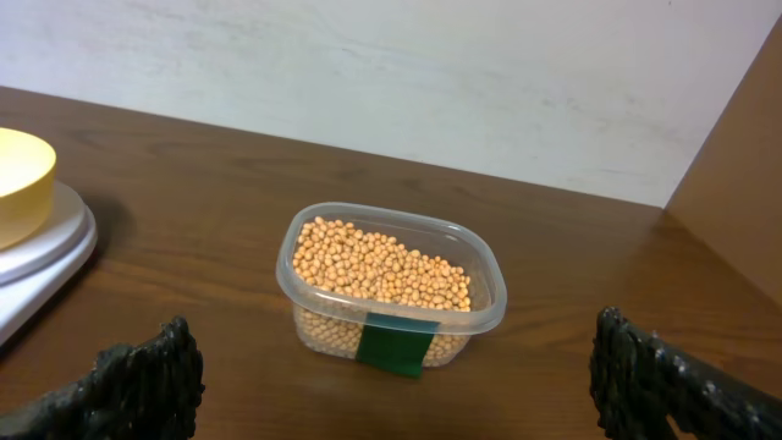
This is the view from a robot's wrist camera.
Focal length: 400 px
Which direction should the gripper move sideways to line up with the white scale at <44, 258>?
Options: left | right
left
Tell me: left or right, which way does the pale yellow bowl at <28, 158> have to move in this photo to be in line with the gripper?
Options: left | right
right
